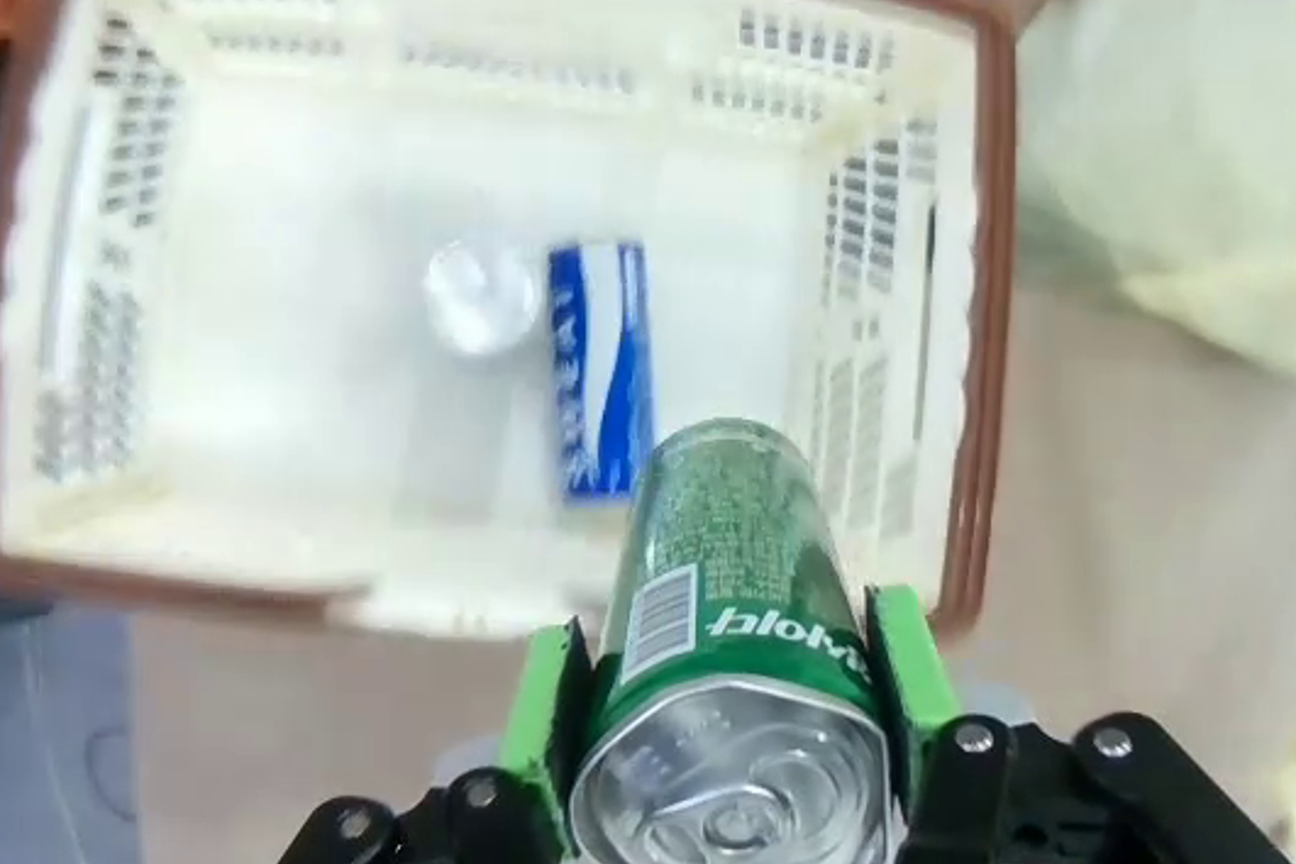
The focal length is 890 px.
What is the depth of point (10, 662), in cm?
104.4
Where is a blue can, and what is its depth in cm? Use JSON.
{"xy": [596, 289], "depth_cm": 45.6}
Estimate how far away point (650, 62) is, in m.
0.403
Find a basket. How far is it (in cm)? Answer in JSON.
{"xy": [277, 89], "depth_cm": 42.6}
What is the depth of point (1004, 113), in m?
0.340
